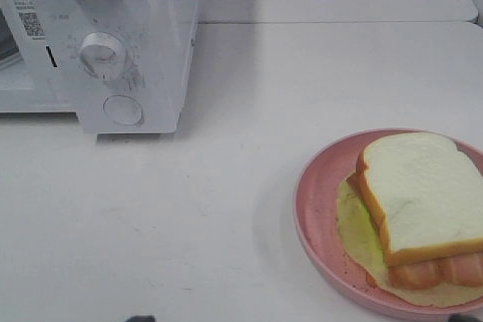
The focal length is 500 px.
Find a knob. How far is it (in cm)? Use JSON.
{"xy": [102, 52], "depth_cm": 42.0}
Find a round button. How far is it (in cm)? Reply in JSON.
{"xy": [124, 110], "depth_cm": 48.5}
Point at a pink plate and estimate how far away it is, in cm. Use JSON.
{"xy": [316, 193], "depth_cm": 47.1}
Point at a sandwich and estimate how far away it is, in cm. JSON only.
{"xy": [423, 223], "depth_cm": 39.7}
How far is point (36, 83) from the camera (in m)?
0.458
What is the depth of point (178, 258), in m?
0.432
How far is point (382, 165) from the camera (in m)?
0.439
